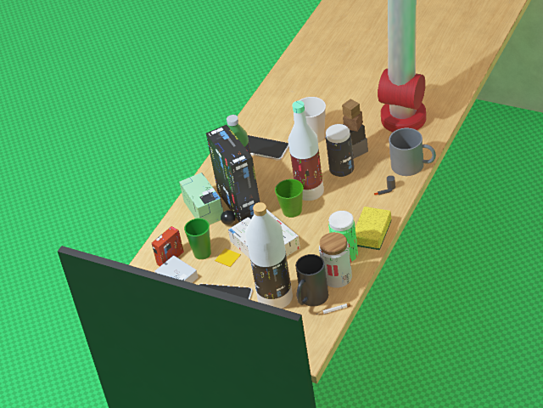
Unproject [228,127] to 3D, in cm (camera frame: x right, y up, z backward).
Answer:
(-11.2, 19.8, -346.7)

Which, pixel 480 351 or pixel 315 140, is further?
pixel 480 351

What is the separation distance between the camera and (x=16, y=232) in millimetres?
4651

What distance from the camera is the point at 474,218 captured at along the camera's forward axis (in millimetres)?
4435

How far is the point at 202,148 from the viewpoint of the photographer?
4.858 meters

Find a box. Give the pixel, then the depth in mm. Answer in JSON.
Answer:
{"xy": [178, 270], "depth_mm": 3374}

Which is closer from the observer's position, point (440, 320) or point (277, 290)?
point (277, 290)

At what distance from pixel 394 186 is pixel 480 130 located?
130.0 cm

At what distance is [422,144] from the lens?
11.578ft

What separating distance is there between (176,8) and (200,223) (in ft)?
7.500

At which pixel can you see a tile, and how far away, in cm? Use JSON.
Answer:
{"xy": [227, 257], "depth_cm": 342.3}

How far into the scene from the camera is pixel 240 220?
349.6 cm

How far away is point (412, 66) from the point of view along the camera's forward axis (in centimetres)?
359.3

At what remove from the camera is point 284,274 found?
126.61 inches

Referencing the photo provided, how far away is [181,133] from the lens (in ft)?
16.191

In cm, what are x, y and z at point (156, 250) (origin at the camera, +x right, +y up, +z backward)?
(-29.3, -11.8, -338.9)

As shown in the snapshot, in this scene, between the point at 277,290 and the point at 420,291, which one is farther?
the point at 420,291

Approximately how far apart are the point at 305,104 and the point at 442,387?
95.0 cm

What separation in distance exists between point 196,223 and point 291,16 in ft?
7.034
